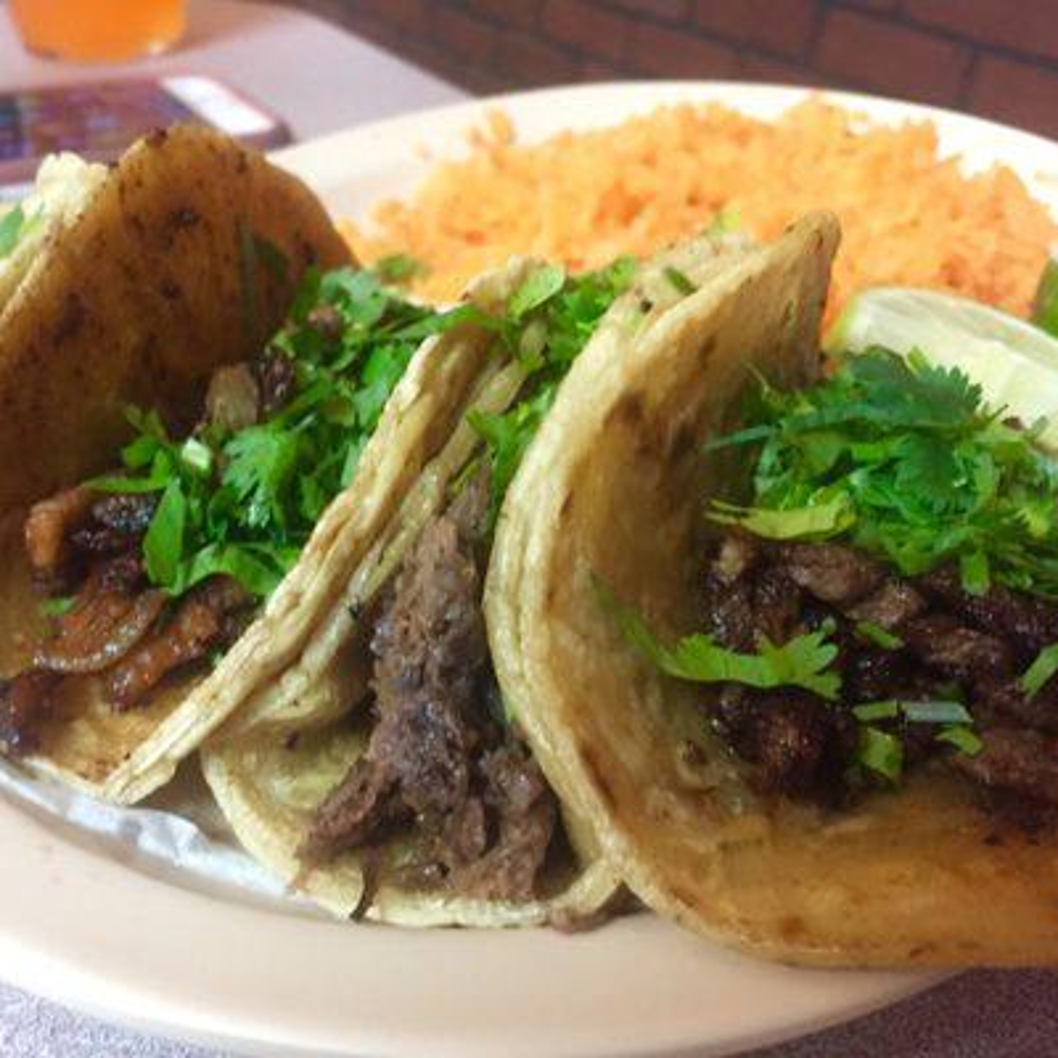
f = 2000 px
the folded tortilla at 334,662 distance from lens (millimetres)	285
the charred meat piece at 443,731 depth value (millimetres)	278
the orange rice depth from viewpoint (millimetres)	428
the surface at 96,226 z distance from camera (millimetres)	310
camera depth of the surface at 874,797 (millimetres)	278
the taco at 810,638 depth (from camera) (millimetres)	274
estimated depth of the surface at 9,522 (millimetres)	311
